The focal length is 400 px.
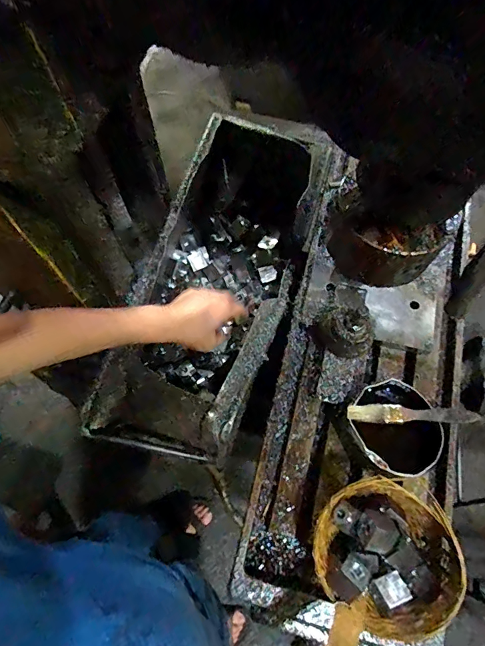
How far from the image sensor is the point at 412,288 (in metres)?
0.574

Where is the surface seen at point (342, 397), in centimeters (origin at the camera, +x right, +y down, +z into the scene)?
(12.7, 9.4, 50.5)

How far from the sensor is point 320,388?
1.663ft

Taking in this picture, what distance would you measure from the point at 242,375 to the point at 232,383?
0.016 meters

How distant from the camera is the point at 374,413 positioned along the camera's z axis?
0.464m

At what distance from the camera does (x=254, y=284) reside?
28.46 inches

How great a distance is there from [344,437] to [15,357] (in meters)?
0.391

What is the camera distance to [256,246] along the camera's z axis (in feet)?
2.421

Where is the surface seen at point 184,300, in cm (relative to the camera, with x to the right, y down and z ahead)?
(-7.3, -2.9, 50.5)

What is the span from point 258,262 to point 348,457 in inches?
14.90

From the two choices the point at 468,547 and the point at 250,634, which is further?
the point at 468,547

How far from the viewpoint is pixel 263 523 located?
1.622ft

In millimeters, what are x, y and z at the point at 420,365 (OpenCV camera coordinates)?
(242, 58, 544)

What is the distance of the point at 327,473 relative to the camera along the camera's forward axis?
50.5 cm

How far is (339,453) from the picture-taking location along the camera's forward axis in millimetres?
510

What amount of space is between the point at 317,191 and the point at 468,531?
122.9cm

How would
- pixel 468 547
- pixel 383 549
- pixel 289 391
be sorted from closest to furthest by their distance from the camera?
pixel 383 549 → pixel 289 391 → pixel 468 547

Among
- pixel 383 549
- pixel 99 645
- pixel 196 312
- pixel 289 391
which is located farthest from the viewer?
pixel 289 391

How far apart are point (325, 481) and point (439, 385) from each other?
20.7cm

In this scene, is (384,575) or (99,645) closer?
(99,645)

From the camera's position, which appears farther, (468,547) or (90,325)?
(468,547)

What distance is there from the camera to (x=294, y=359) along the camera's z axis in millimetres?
564

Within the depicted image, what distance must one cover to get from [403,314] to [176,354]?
1.159ft
